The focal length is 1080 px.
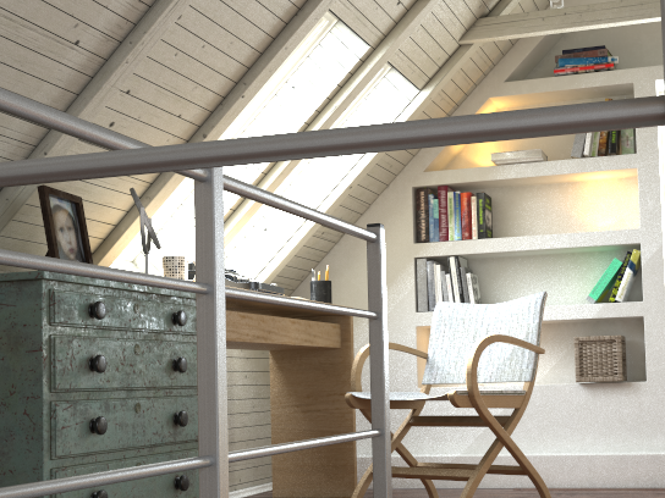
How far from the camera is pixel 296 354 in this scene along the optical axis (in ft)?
15.2

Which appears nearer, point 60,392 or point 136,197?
point 60,392

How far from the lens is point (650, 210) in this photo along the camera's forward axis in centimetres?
462

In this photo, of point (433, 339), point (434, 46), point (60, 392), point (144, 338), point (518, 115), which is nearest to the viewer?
point (518, 115)

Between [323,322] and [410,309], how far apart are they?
2.33ft

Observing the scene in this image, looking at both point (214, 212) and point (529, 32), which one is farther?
point (529, 32)

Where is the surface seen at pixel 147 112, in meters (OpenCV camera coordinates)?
(-0.54, -0.40, 3.27)

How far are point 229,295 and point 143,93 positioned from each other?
166 centimetres

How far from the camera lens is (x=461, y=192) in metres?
5.02

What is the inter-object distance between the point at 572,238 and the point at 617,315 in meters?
0.40

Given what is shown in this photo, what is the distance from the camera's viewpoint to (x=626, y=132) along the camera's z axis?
4718 mm

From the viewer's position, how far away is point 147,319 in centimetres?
297

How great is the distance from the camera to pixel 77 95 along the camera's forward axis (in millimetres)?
2981

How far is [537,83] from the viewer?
486 cm

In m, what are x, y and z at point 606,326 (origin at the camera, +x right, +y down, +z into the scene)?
(1.26, 0.35, 4.83)

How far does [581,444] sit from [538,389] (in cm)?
31

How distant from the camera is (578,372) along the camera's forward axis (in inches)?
182

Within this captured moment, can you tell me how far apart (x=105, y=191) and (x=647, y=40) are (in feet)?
8.95

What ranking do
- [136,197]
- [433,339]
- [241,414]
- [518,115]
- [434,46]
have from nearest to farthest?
[518,115]
[136,197]
[433,339]
[434,46]
[241,414]

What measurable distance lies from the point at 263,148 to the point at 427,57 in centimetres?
379

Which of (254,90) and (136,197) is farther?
(254,90)

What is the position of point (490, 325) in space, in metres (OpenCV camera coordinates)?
(0.58, 0.28, 3.92)

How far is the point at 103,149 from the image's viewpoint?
3240 millimetres
